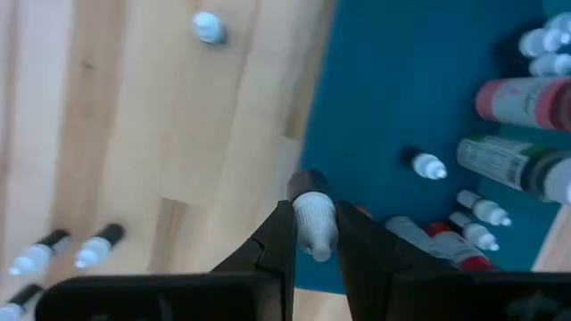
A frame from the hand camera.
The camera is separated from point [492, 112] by 22.4 cm.
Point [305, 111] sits 24.0 cm from the camera.
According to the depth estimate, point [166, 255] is 26.6 cm from the camera.
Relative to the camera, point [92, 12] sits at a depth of 21.5 cm.
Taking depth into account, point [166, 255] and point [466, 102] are 29.8 cm apart.
